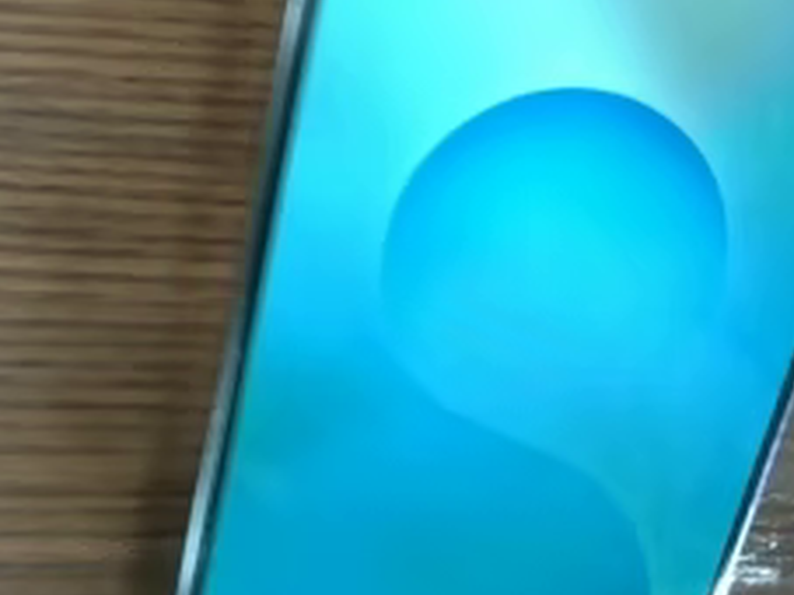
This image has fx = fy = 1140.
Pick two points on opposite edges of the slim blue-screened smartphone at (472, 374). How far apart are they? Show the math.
Physical size ≈ 7.0 cm
Opposite edges: (235, 325), (773, 438)
Size in pixels = √((773 − 235)² + (438 − 325)²) = 550 px
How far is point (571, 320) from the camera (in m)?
0.135
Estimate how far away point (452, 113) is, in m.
0.124
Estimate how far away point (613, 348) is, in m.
0.136
